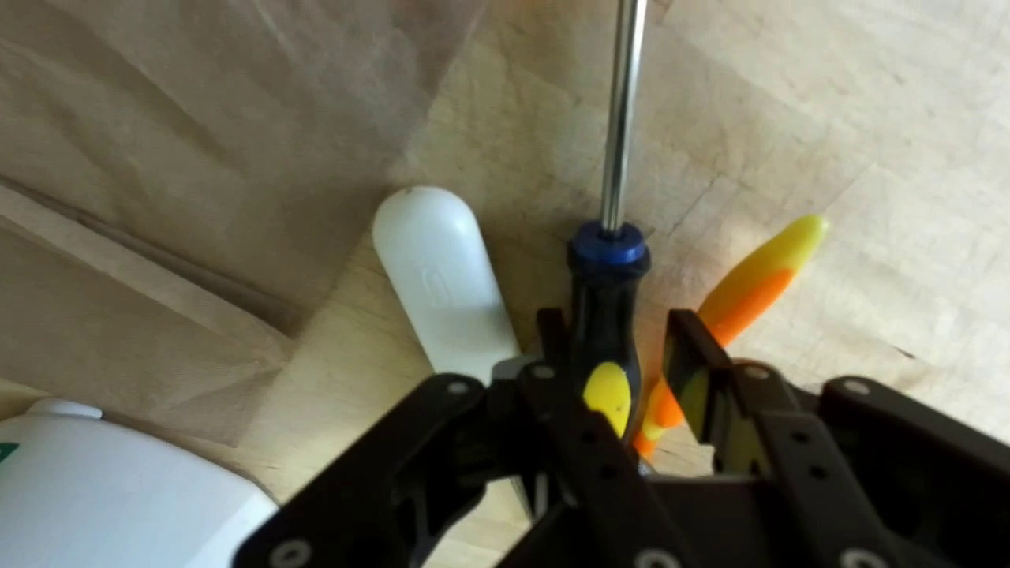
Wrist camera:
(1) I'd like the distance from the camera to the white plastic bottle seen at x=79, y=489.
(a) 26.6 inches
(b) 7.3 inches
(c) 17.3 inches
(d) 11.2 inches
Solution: (b) 7.3 inches
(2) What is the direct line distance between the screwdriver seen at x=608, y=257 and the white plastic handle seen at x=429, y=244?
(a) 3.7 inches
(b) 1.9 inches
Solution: (b) 1.9 inches
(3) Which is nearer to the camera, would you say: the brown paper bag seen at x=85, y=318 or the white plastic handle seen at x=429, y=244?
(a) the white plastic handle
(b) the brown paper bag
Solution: (a) the white plastic handle
